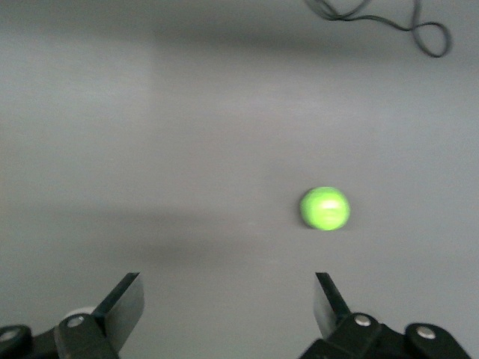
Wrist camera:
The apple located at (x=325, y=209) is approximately 84 mm in width.
